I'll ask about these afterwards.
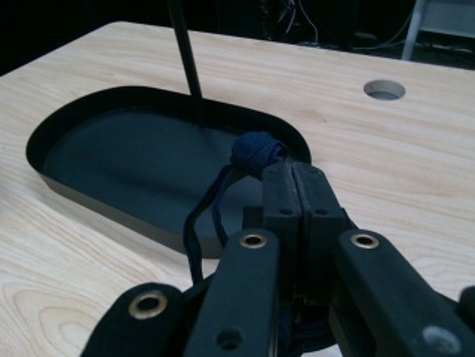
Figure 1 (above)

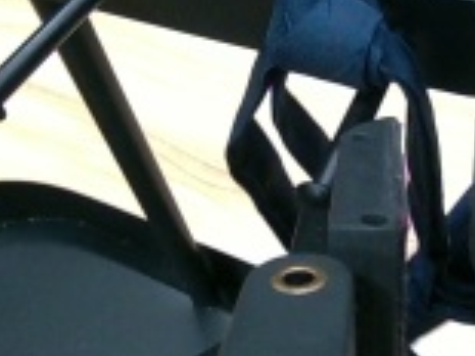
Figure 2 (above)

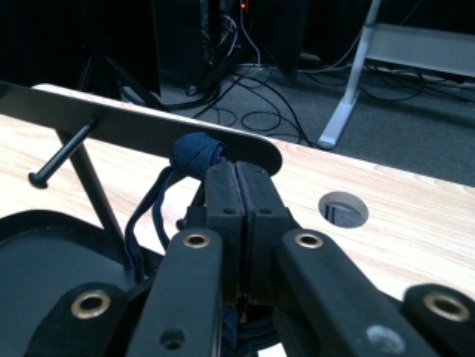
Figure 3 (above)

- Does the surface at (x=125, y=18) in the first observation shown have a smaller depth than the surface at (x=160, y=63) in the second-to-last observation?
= No.
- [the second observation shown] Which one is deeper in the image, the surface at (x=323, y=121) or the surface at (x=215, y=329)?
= surface at (x=323, y=121)
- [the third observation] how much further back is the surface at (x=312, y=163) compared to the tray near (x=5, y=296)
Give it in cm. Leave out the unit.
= 12.8
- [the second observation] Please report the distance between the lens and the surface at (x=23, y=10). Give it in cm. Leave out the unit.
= 49.9
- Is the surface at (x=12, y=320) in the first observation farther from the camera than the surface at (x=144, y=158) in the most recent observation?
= No.
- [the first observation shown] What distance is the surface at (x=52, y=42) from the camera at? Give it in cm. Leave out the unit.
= 107.8
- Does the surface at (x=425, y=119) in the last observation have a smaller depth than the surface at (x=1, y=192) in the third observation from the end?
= No.
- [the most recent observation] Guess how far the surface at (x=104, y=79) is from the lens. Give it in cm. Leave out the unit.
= 138.1
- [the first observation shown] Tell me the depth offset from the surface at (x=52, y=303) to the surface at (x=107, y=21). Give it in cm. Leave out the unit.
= 101.1
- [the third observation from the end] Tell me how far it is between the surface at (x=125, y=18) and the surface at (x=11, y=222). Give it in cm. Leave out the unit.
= 125.4
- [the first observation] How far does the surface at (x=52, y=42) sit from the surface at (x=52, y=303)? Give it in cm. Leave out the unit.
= 109.0
